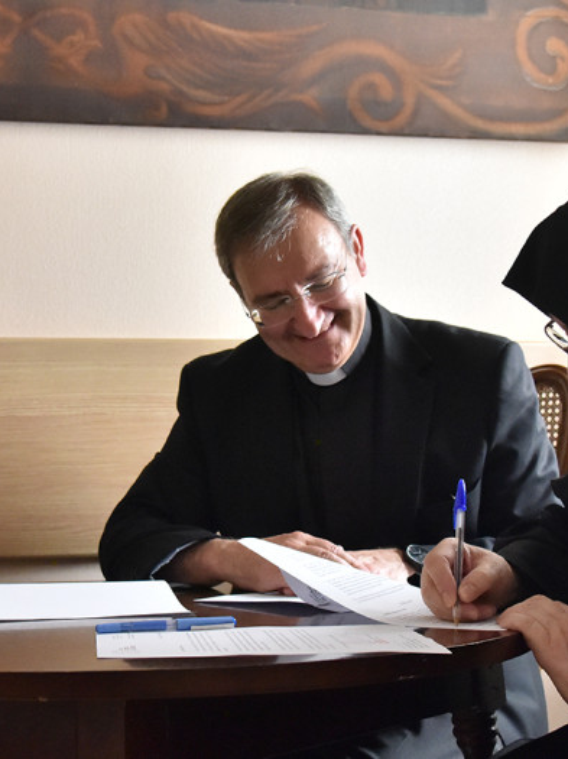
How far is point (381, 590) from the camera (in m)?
1.770
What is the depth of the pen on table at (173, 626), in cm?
152.2
